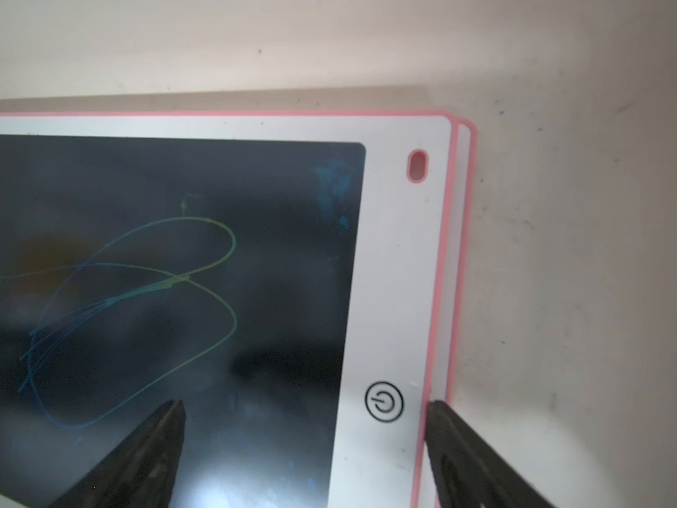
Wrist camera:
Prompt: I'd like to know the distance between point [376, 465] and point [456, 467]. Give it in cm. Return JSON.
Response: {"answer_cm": 2.7}

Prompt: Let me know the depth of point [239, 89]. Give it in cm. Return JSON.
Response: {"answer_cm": 12.3}

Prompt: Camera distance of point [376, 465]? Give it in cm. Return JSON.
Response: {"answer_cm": 9.7}

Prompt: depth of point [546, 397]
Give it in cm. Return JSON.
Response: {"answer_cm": 11.3}

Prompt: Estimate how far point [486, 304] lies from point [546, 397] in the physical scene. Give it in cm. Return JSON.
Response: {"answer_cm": 3.6}

